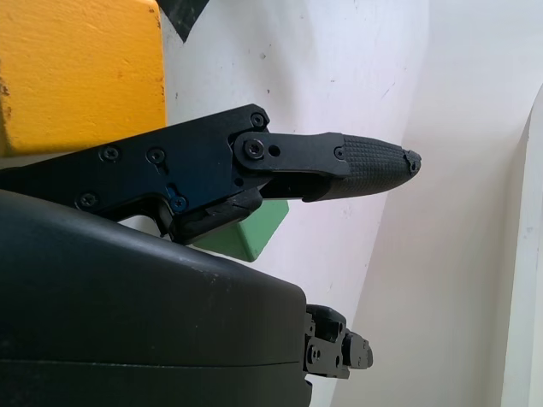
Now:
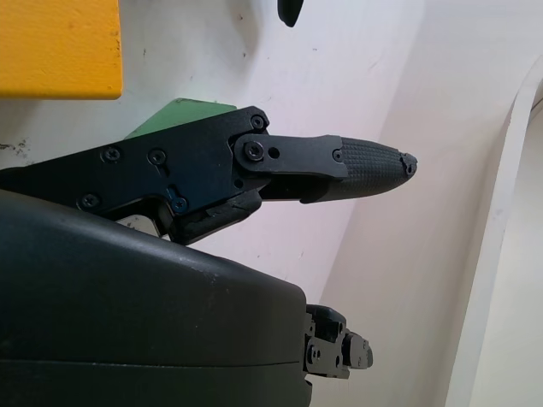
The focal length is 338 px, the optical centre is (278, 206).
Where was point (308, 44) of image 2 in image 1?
[326, 77]
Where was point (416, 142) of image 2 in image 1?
[432, 164]
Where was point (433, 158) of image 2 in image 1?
[452, 179]
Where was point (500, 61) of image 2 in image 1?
[509, 79]
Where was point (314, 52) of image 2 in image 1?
[331, 84]
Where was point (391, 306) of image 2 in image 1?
[423, 336]
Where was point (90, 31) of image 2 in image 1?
[137, 78]
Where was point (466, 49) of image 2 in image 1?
[473, 70]
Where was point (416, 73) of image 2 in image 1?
[425, 96]
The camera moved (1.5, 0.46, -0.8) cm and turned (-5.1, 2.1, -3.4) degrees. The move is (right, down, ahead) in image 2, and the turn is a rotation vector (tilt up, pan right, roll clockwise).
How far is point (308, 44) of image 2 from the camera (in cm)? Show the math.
Match in image 1: (326, 77)
Lens distortion: small
With the camera's turn undone = (326, 77) rotated by (5.1, -2.1, 3.4) degrees = (324, 45)
Parallax in x = 324 − 308 = 16 px
Pixels from centre = 324 − 278 = 46 px
Depth = (focal length × move right − pixels from centre × move ahead) / parallax = (338 × 1.5 − 46 × (-0.8)) / 16 = (507 − (-36.8)) / 16 = 543.8 / 16 = 34.0 cm
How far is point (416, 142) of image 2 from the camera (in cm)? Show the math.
Match in image 1: (432, 164)
Lens distortion: small
With the camera's turn undone = (432, 164) rotated by (5.1, -2.1, 3.4) degrees = (422, 143)
Parallax in x = 422 − 416 = 6 px, too small to triangulate
Depth by eye ≈ 96.3 cm
